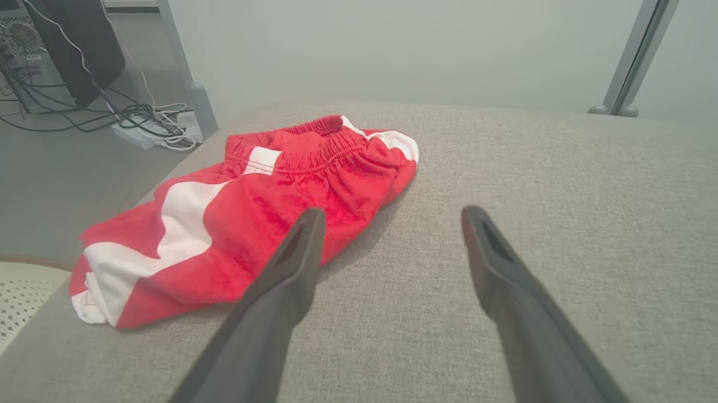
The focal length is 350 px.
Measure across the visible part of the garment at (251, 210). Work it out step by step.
Real size ≈ 28.8 cm
Edges: (70, 283), (416, 144)
Size in the image = sqrt((416 - 70)^2 + (283 - 144)^2) = 373 px
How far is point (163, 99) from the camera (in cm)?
143.3
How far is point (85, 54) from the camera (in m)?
1.243
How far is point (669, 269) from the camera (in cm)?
23.2
